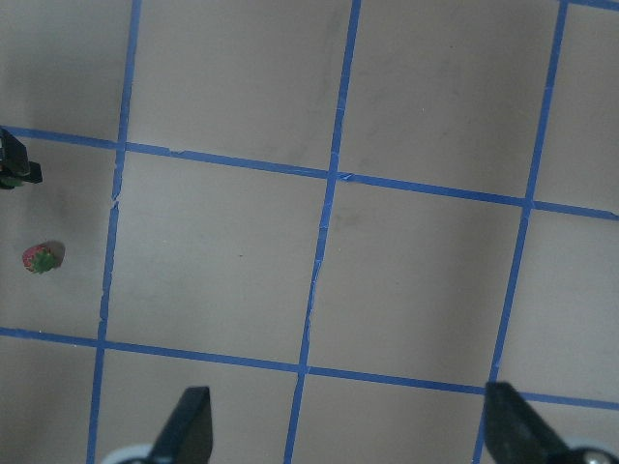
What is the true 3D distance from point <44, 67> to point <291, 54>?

Approx. 27.6 centimetres

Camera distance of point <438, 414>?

Approx. 56.7 centimetres

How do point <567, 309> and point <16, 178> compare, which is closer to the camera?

Point <16, 178>

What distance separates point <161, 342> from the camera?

Approx. 54.4 centimetres

